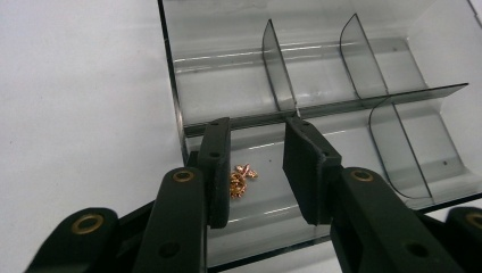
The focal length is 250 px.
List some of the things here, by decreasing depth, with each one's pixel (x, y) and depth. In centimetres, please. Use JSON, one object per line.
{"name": "clear plastic organizer box", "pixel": [395, 87], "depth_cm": 17.6}
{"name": "gold jewelry piece", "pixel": [238, 188], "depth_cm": 13.7}

